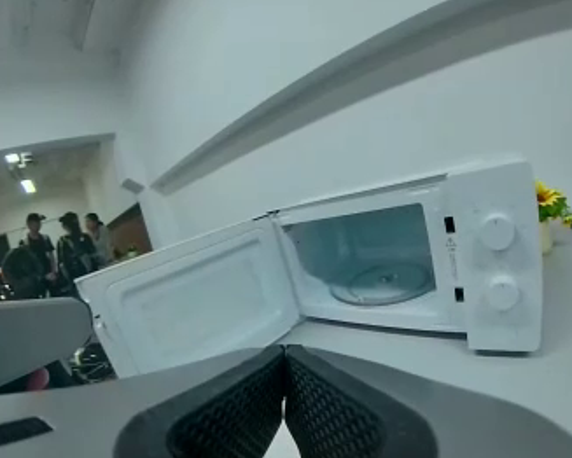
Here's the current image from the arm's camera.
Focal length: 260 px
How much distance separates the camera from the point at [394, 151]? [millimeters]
1012 mm.
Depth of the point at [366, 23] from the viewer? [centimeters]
76.8 cm.
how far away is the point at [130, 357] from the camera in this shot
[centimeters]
34.4 cm.
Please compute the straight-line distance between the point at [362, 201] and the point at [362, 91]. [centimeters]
84.5 cm.
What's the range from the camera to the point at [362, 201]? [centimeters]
40.0 cm.
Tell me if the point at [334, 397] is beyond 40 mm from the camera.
Yes.
